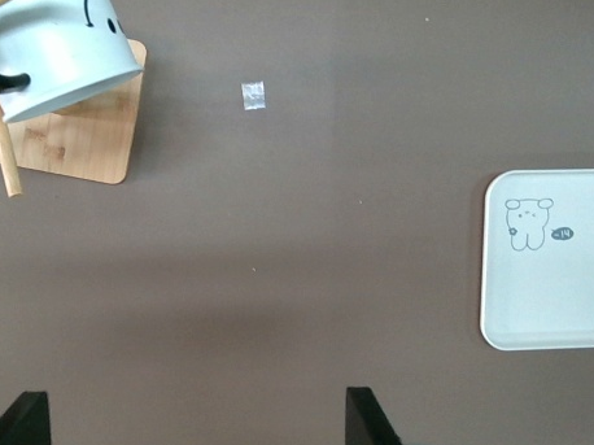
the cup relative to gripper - Left 93 mm, up 142 mm, forward 129 mm
